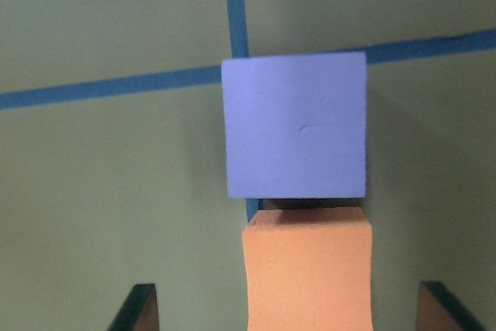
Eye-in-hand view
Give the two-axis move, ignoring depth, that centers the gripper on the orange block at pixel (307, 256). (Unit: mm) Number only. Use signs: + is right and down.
10, -2
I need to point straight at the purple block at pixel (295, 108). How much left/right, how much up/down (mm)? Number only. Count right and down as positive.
4, -66
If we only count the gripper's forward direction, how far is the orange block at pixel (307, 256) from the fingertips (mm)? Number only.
32
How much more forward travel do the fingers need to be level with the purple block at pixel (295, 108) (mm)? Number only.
32
